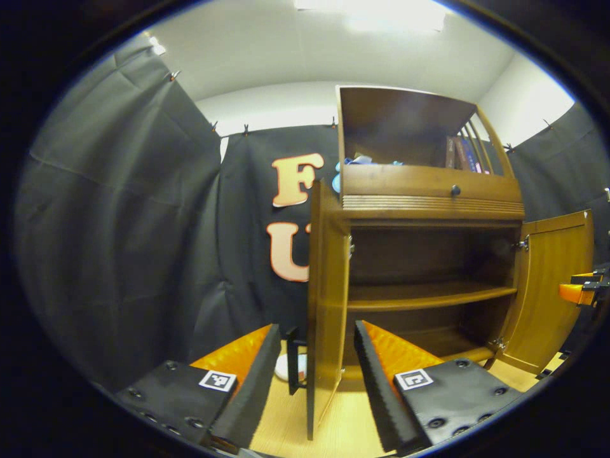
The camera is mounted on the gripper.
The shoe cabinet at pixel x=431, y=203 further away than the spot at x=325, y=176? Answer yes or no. No
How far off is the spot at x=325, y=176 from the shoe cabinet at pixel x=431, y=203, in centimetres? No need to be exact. 65 centimeters
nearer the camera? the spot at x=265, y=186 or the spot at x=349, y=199 The spot at x=349, y=199
